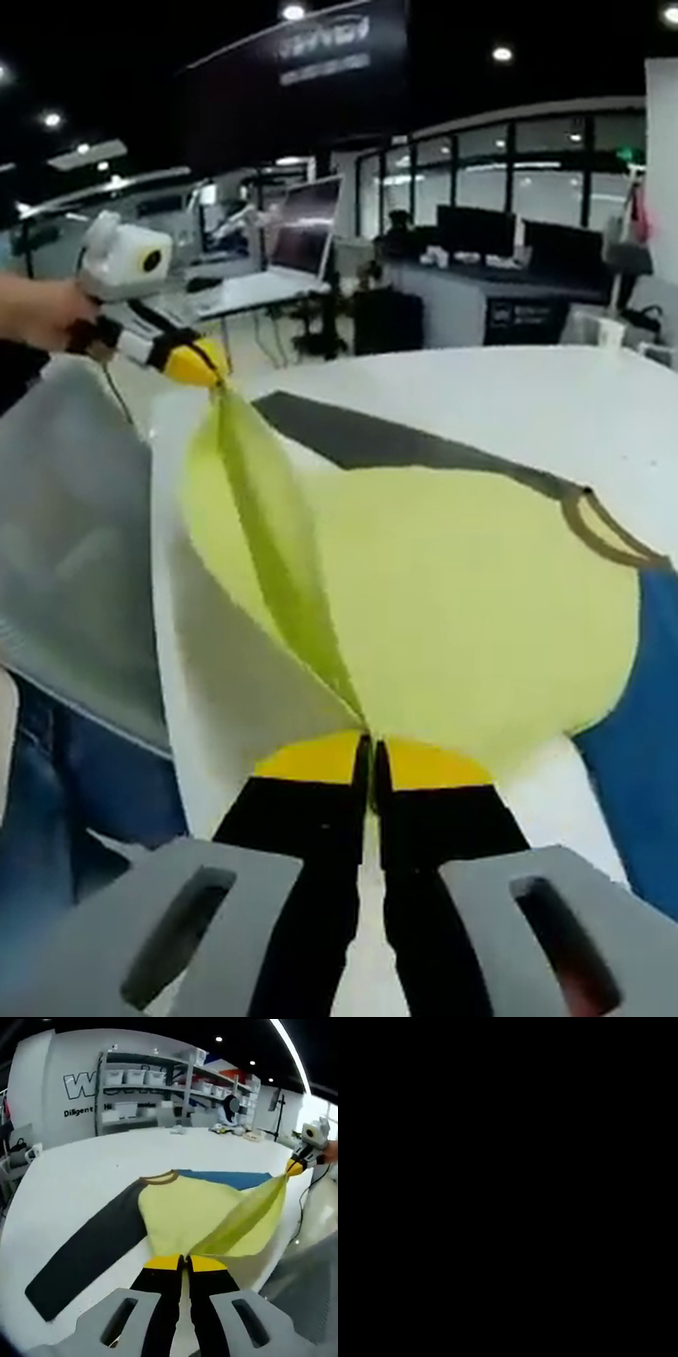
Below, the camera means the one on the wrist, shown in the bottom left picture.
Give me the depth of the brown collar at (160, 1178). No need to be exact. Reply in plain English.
The brown collar at (160, 1178) appears at a camera distance of 490mm.
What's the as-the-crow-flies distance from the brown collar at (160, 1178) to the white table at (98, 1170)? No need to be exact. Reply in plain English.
In the real scene, the brown collar at (160, 1178) and the white table at (98, 1170) are separated by 249mm, point to point.
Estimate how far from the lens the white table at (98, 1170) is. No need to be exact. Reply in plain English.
The estimated depth of the white table at (98, 1170) from the camera is 527mm.
